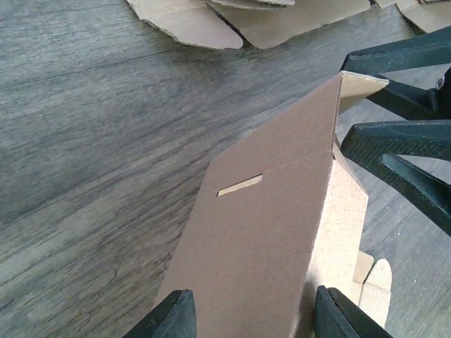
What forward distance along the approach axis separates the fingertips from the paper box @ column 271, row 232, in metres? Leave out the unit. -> 0.028
